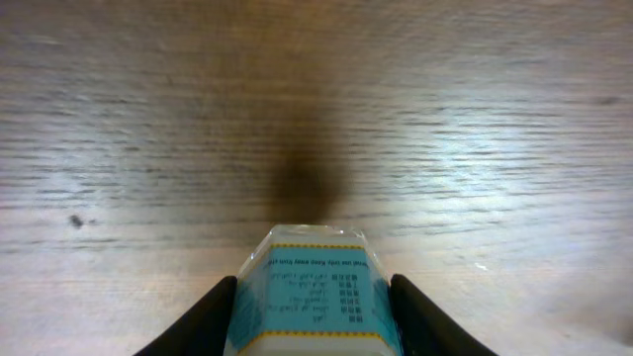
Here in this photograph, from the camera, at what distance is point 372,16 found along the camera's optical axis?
74mm

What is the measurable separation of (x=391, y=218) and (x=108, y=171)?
3.62 inches

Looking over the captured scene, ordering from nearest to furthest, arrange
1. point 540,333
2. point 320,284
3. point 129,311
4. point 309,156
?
point 320,284 → point 309,156 → point 129,311 → point 540,333

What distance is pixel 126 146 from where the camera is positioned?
0.292 feet

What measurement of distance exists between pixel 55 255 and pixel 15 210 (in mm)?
22

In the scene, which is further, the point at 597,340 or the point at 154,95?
the point at 597,340

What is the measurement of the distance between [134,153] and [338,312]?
0.232ft

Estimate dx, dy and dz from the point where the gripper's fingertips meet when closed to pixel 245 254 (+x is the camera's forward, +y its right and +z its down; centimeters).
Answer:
(2.6, -2.7, -0.5)

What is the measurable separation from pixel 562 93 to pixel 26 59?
0.138 m

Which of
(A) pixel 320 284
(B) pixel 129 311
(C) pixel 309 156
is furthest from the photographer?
(B) pixel 129 311

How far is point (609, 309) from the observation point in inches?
6.84

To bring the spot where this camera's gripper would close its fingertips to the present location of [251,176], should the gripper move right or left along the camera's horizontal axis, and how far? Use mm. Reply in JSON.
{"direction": "left", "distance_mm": 20}

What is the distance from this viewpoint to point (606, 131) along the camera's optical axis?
0.329ft

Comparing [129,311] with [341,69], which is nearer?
[341,69]

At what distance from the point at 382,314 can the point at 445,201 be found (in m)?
0.054

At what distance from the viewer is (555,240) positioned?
132mm

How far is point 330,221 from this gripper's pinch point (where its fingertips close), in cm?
2.7

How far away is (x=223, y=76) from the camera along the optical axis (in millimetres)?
79

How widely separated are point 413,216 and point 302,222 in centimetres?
4.0

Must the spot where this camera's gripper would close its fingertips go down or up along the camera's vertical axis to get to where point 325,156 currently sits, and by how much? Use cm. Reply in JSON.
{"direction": "up", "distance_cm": 4.0}

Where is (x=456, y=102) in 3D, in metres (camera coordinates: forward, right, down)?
(0.089, 0.038, -0.021)

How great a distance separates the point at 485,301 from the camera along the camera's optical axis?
0.515 feet

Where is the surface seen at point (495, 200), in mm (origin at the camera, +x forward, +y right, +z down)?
(114, 63, 8)

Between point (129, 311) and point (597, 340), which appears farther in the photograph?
point (597, 340)

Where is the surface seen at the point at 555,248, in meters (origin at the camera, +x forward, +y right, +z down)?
(0.136, 0.101, 0.030)

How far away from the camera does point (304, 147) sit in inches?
3.69

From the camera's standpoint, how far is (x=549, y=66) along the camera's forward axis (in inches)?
3.37
